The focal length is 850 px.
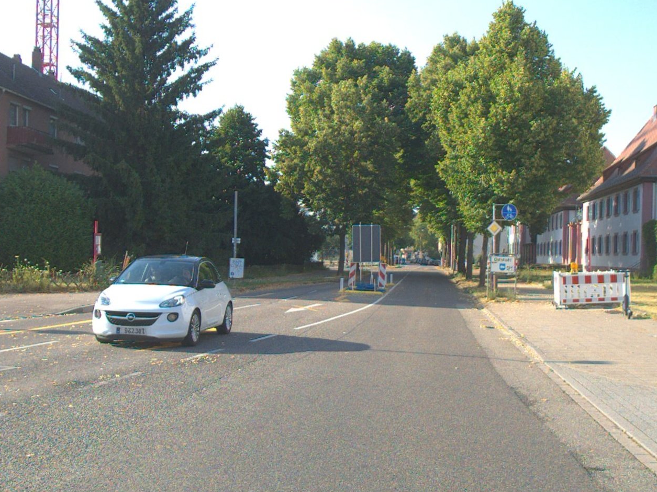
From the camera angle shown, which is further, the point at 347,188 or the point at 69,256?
the point at 347,188

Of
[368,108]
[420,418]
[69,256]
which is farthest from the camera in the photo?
[368,108]

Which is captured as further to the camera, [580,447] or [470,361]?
[470,361]

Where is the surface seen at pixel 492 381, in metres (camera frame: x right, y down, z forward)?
(2.16, 1.70, 11.13)

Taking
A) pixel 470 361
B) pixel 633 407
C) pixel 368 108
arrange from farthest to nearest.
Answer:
pixel 368 108 > pixel 470 361 > pixel 633 407

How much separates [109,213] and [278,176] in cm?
1663

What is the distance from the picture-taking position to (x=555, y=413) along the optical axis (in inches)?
356

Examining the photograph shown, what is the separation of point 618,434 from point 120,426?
15.0 feet

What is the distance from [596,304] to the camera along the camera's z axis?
26.9 meters

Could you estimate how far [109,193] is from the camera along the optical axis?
45088 mm

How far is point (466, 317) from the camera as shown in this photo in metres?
24.0

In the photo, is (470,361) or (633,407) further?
(470,361)

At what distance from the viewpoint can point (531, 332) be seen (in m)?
18.7

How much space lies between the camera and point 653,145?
64.8 metres

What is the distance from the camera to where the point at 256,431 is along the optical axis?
291 inches

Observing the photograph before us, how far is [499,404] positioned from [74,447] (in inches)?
190

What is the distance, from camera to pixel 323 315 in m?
22.2

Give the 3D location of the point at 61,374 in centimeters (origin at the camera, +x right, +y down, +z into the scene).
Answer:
(-336, 154, 1059)

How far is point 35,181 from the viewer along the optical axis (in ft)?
130

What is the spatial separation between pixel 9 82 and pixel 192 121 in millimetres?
10457

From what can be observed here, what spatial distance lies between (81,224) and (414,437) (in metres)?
34.8

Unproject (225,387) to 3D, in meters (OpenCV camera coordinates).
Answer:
(-1.19, 1.57, 9.80)

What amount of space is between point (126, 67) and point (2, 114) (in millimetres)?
7250
